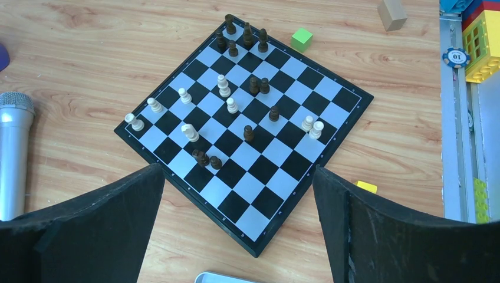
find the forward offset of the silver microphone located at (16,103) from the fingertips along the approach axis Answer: approx. 21.0cm
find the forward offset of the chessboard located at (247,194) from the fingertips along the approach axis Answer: approx. 7.9cm
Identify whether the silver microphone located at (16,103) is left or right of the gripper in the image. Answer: left
